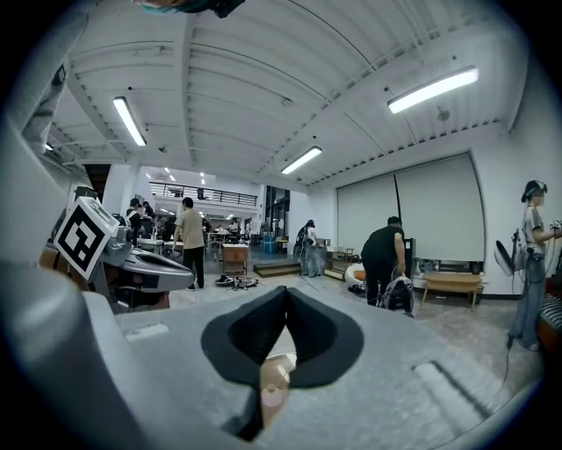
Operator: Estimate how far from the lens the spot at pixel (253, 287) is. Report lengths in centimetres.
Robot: About 258 cm from the camera.
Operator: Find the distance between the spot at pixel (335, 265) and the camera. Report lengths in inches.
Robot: Close to 142 in.
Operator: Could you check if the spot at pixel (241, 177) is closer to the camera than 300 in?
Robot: Yes.
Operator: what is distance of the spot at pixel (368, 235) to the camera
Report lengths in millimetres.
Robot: Looks like 3174 mm.
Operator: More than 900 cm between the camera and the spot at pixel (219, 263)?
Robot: No.
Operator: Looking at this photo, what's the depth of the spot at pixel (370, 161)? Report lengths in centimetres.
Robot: Maybe 293 cm.
